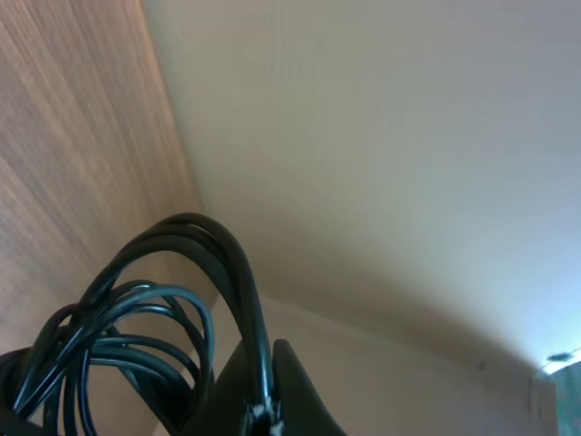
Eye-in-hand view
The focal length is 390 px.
(1) Give me the range from the camera to the point at (x=416, y=284). Tell me briefly.
Solution: 74.1 cm or so.
(2) hey which is further back, the point at (x=315, y=336) or the point at (x=251, y=166)
Tell me briefly.
Solution: The point at (x=315, y=336) is the farther one.
(3) Need depth of the point at (x=565, y=262) from the camera. Tell me briefly.
Solution: 58.0 cm.
(4) Tell me which of the point at (x=433, y=290) and the point at (x=90, y=179) is more distant from the lens. Tell me briefly.
Solution: Farther: the point at (x=433, y=290)
(5) From the camera, how far is the point at (x=504, y=399)? Tell me briefly.
Solution: About 87.0 cm.
(6) From the point at (x=416, y=284), how far is the point at (x=504, y=399)? Tell me briefly.
Solution: Looks like 37.7 cm.
(7) Say how far the point at (x=251, y=166) is from the point at (x=433, y=290). Tell me briefly.
Solution: It's about 41.0 cm.
